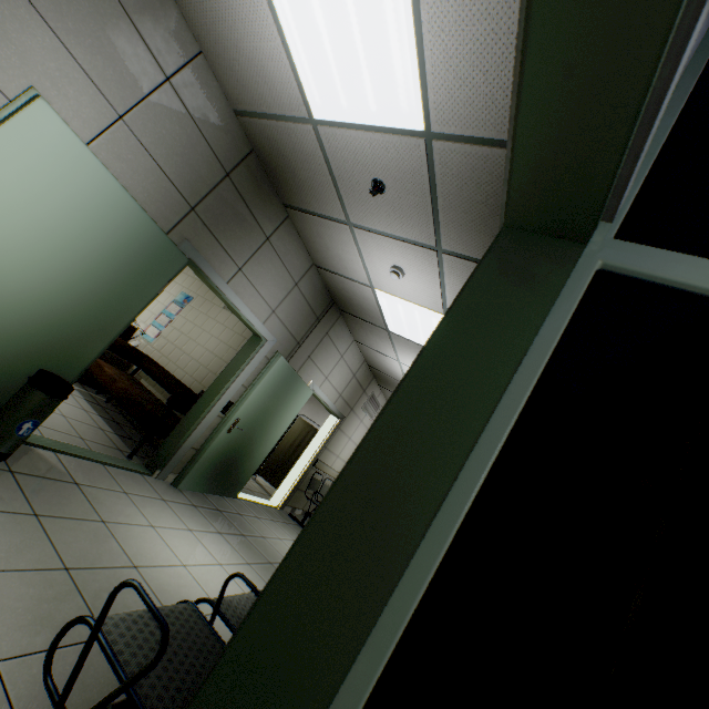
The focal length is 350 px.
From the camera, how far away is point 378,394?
855cm

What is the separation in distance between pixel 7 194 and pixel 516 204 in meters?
2.87

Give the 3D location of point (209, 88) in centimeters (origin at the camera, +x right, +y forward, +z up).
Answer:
(-121, 298, 224)

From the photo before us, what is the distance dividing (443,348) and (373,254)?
3145 mm

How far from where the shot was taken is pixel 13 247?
7.47 feet

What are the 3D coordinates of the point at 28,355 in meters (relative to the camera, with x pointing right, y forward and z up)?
(-2.40, 2.61, 0.00)

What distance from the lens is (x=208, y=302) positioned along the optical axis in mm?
6465

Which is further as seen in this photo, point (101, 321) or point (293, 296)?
point (293, 296)

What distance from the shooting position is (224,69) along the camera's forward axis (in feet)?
9.25

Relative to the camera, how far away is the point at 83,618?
1.20m

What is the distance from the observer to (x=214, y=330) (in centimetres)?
608

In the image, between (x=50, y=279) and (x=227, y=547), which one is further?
(x=227, y=547)

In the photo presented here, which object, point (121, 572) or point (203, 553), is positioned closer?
point (121, 572)

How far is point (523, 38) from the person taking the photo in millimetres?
578

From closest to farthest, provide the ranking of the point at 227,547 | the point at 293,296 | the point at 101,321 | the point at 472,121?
the point at 472,121 → the point at 101,321 → the point at 227,547 → the point at 293,296

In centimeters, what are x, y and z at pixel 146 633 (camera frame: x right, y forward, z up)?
(-76, 130, -102)

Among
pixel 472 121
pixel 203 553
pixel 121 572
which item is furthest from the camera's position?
pixel 203 553

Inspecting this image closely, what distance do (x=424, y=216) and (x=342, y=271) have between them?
1824mm

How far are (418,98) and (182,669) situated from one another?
9.58 ft

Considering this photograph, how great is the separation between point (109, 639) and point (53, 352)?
7.81 ft

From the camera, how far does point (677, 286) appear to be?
2.24 feet

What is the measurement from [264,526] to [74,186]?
4.67 meters

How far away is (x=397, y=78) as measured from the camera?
6.75ft
